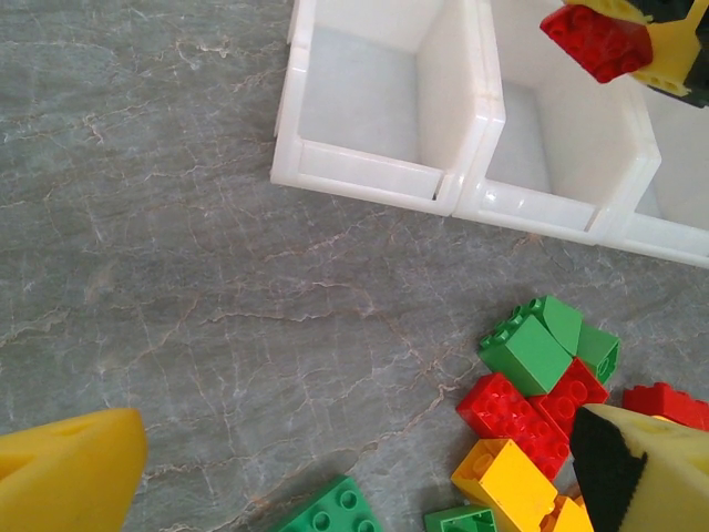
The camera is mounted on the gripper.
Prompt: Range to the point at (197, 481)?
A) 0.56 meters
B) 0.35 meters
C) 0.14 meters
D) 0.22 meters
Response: D) 0.22 meters

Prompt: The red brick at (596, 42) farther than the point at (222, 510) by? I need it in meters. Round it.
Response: 0.04 meters

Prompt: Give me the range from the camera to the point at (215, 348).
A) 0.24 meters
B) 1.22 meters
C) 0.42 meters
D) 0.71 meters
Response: A) 0.24 meters

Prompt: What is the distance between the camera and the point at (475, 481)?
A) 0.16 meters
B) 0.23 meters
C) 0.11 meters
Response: B) 0.23 meters

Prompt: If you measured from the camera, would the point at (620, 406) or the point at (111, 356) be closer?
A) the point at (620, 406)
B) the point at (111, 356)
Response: B) the point at (111, 356)

